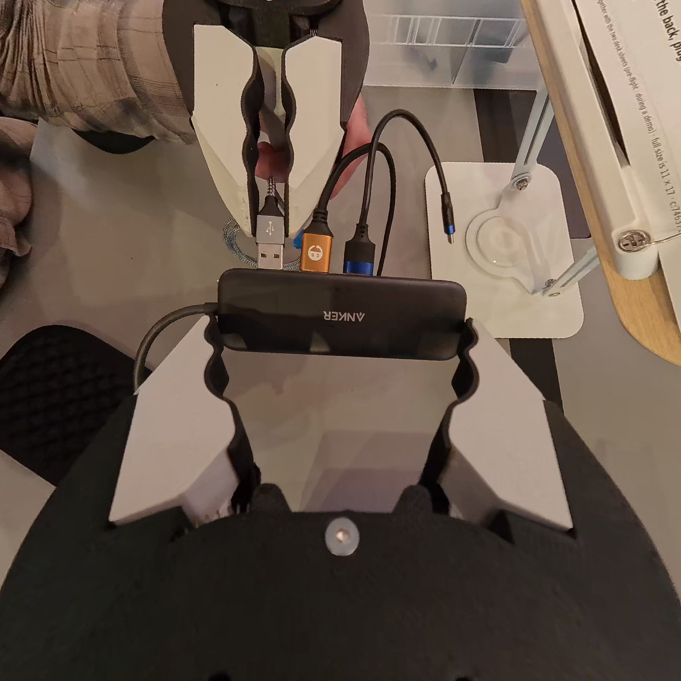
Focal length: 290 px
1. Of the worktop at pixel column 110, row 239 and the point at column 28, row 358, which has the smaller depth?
point at column 28, row 358
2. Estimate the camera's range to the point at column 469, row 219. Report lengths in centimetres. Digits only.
34.4
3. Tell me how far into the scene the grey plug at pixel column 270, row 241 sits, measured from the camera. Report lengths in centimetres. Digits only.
13.7
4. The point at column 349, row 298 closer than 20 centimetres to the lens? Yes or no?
Yes
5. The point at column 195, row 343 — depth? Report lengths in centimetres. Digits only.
10.5
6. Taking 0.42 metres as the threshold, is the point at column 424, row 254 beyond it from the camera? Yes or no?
No
